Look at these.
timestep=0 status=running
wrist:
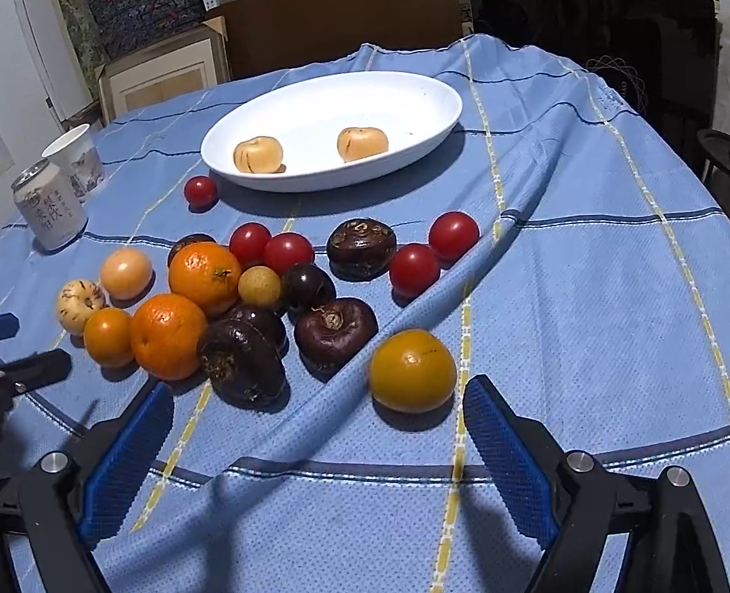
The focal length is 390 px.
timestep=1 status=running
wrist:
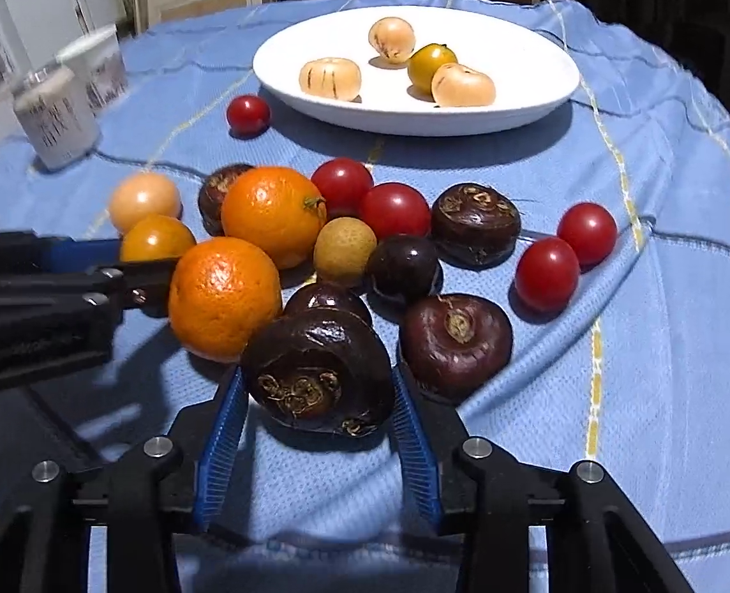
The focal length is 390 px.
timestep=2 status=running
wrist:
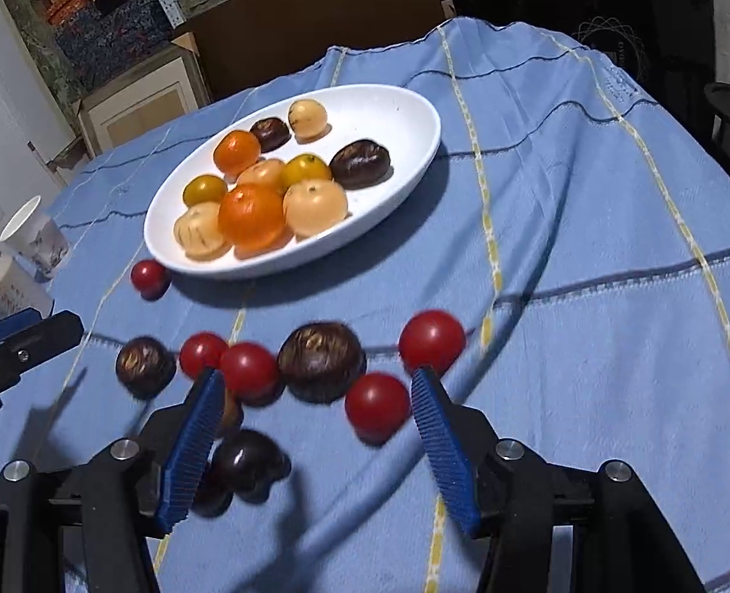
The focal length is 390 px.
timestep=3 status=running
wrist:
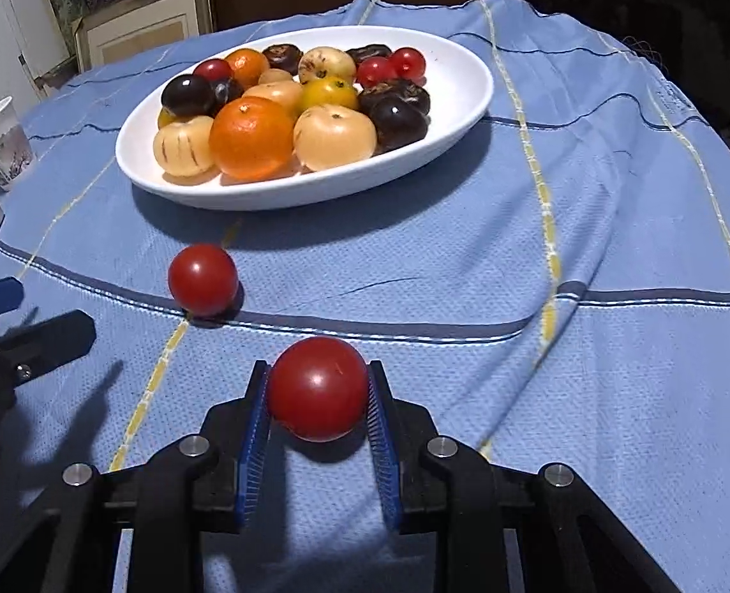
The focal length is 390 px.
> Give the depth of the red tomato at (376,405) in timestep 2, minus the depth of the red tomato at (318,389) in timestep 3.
52 mm
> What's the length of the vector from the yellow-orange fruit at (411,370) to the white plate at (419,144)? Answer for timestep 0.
~184 mm
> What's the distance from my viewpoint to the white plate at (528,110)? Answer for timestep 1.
~192 mm
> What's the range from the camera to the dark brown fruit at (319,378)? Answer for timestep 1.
~104 mm
